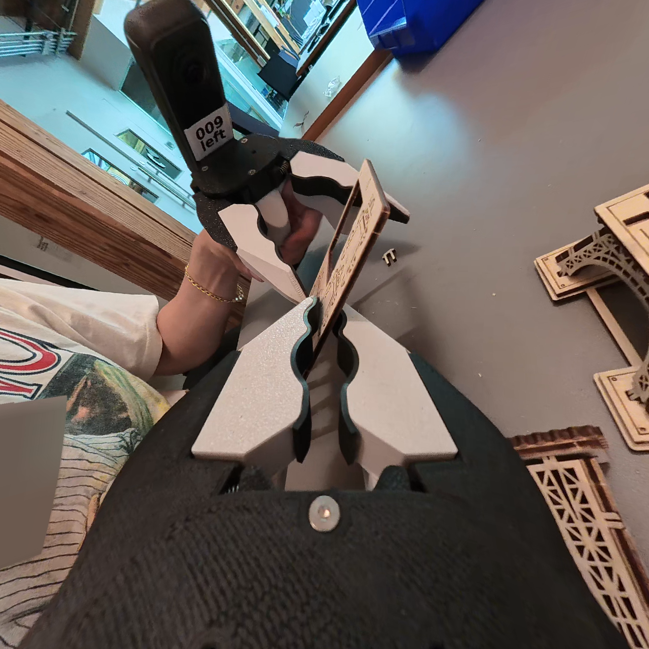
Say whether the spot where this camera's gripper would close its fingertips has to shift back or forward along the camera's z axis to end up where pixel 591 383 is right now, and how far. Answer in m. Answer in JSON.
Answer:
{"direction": "back", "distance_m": 0.055}

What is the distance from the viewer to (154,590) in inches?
1.61

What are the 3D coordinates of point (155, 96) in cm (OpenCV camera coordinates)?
(-10.6, -14.3, 17.0)

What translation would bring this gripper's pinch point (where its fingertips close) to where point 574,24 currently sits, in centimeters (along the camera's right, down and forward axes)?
(17.9, -20.1, 4.3)

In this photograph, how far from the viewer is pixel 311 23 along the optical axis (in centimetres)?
418.8

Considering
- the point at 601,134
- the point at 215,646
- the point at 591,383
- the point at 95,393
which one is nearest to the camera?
the point at 215,646

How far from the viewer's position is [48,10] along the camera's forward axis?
10.594 ft

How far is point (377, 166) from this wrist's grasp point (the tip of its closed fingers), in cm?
24.2

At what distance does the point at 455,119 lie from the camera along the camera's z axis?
0.804ft

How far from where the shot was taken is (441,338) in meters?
0.149

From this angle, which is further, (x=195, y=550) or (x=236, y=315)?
(x=236, y=315)

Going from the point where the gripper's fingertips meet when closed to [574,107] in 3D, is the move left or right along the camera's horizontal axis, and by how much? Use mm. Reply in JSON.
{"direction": "right", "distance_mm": 148}

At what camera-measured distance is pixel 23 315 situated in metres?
0.287

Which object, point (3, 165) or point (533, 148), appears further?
point (3, 165)

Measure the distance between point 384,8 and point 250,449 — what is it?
0.686 metres

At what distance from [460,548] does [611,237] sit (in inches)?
4.24

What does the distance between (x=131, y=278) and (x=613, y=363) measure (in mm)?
989

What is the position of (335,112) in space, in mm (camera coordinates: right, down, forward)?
(24, -451, 579)

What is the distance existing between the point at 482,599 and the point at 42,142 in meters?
1.043

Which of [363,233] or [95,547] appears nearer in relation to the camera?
[95,547]

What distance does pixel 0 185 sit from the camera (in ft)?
2.004

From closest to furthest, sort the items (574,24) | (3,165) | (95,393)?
(574,24)
(95,393)
(3,165)

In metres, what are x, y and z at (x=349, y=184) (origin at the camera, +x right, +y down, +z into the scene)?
(0.017, -0.097, 0.189)

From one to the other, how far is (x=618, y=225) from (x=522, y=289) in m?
0.051

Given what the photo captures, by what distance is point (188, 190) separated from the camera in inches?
163.44

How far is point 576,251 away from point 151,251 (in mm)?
884

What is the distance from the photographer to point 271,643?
0.037 m
